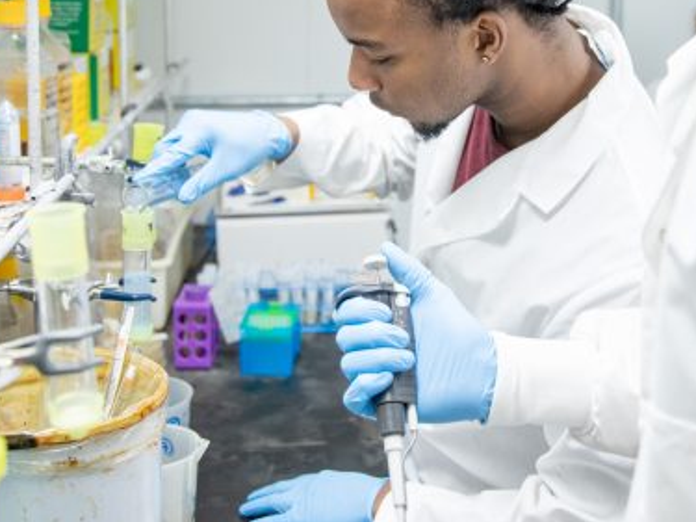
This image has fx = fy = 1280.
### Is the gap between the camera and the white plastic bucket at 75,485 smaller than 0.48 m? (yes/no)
no

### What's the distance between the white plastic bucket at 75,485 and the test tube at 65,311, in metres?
around 0.13 m

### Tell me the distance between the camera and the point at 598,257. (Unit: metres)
around 1.23 m

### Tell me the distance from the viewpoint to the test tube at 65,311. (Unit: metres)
around 0.98 m

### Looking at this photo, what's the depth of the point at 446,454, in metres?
around 1.32 m

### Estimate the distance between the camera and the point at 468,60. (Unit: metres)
around 1.28 m

